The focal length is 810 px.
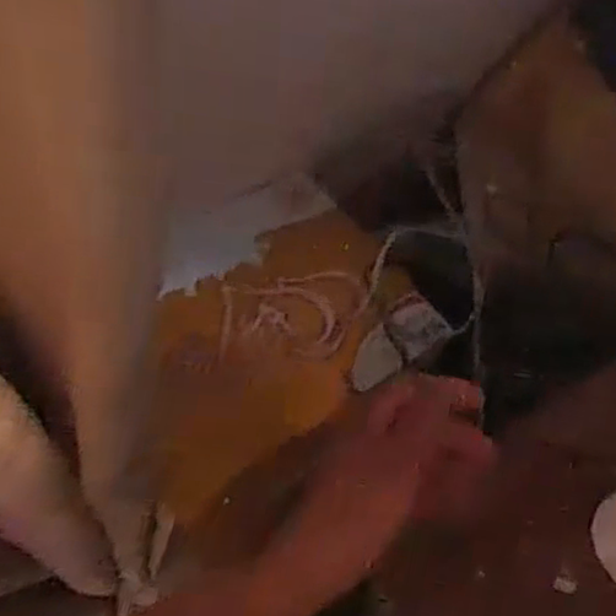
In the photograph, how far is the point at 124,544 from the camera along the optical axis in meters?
0.580

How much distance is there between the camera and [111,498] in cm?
57.8

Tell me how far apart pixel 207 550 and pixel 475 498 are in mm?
206

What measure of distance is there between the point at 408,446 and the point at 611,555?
0.567 feet

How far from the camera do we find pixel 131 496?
582mm

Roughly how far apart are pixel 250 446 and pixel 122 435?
3.63 inches

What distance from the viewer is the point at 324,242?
684mm

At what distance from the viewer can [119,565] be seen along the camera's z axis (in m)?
0.578

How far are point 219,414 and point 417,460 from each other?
15.8cm

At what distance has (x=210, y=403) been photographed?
1.959ft

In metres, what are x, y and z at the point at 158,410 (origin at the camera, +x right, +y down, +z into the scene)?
(-0.102, 0.074, 0.582)

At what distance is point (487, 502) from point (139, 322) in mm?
296

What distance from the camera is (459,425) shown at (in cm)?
62.9

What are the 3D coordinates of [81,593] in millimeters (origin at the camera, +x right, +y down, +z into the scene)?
(-152, 197, 566)

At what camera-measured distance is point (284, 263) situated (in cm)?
66.0

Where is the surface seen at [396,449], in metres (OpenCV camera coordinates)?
(0.072, 0.112, 0.624)

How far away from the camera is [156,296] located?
601 millimetres
